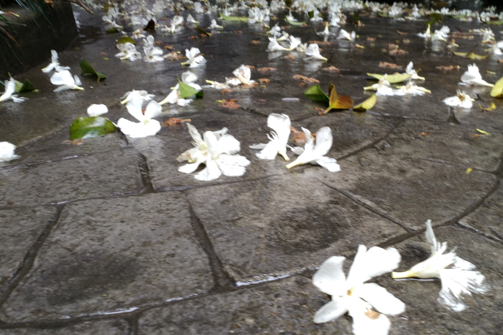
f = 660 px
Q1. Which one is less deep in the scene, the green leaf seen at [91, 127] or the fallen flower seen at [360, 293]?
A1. The closer one is the fallen flower.

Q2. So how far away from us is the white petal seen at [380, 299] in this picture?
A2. That's 28.7 cm.

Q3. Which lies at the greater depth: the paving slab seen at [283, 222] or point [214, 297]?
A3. The paving slab seen at [283, 222] is further.

